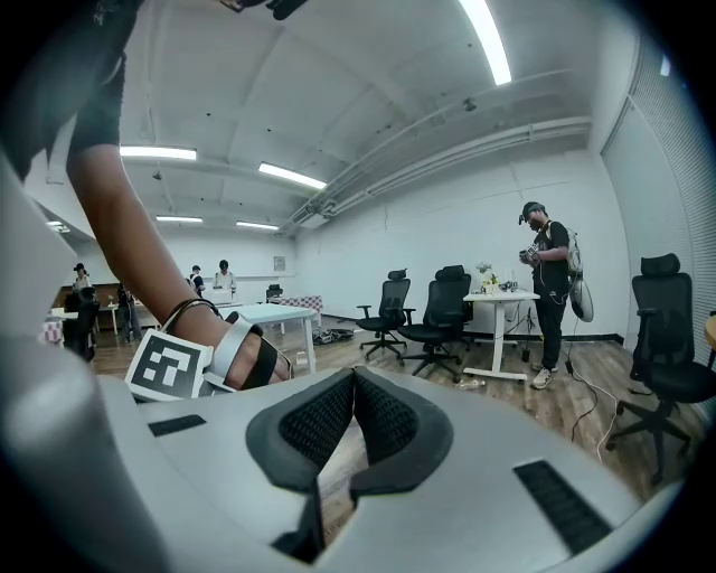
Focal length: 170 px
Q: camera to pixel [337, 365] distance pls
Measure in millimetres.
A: roughly 1894 mm
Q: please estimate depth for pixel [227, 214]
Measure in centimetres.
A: roughly 391.3 cm
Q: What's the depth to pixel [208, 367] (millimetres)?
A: roughly 129 mm
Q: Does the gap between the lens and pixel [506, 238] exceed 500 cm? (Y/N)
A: N
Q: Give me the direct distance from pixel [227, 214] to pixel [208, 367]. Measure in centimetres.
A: roughly 550.9 cm
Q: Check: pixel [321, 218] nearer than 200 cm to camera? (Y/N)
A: N
